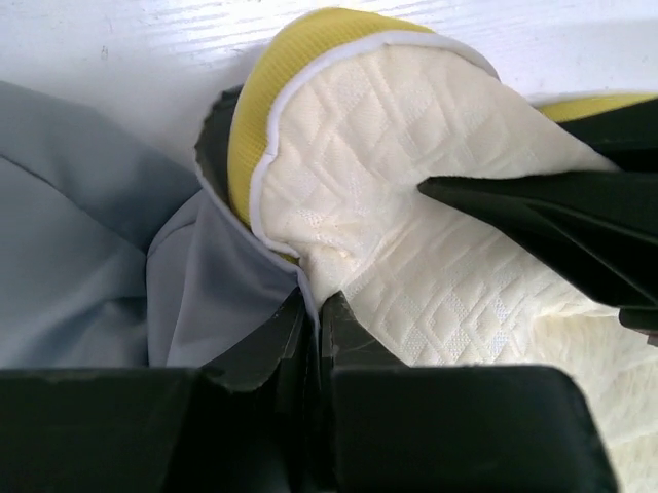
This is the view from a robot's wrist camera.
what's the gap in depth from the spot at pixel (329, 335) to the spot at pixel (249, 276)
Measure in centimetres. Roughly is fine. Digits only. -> 5
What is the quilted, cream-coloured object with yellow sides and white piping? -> It looks like a pillow.
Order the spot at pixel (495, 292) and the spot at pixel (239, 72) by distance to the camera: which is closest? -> spot at pixel (495, 292)
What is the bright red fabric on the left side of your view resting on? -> The fabric on the left is grey, not red, and it rests on a white surface.
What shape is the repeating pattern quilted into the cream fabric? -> Diamonds
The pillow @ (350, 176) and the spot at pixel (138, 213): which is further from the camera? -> spot at pixel (138, 213)
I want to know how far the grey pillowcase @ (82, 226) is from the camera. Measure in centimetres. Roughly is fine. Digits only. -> 17
